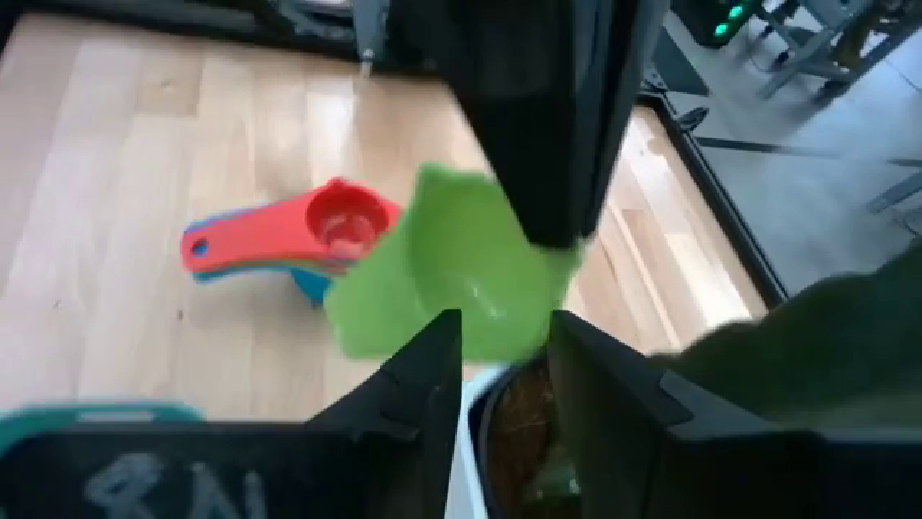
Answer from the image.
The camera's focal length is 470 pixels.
What's the depth to the green measuring cup near (450,267)?
(A) 4.0 cm
(B) 5.9 cm
(C) 8.5 cm
(D) 12.3 cm
-> D
how much left or right till im lined up with the green measuring cup near (450,267)
-> left: 1.3 cm
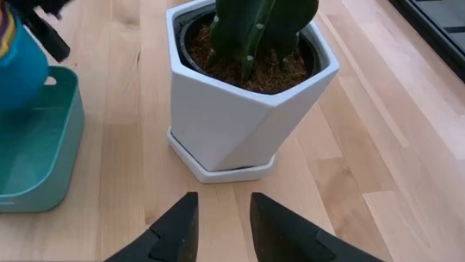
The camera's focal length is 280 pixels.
What's the depth to the basket near (14,150)?
(A) 31.0 cm
(B) 52.6 cm
-> A
how much left or right till im lined up with the basket near (14,150)
(A) left: 22.1 cm
(B) right: 22.1 cm
-> A
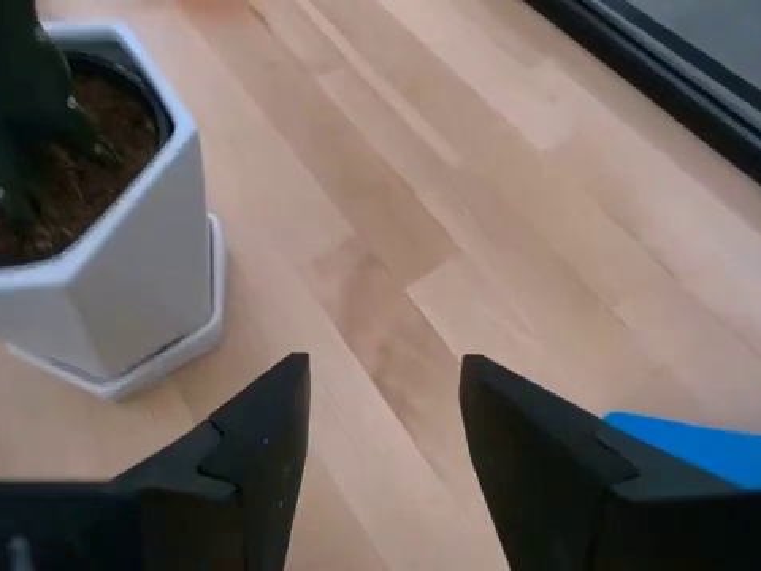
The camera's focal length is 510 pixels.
What's the depth to the pot near (59,302)?
(A) 17.4 cm
(B) 84.0 cm
(C) 38.2 cm
(D) 184.5 cm
-> A
how much left or right till im lined up with the pot near (59,302)
(A) right: 10.7 cm
(B) left: 10.7 cm
-> B
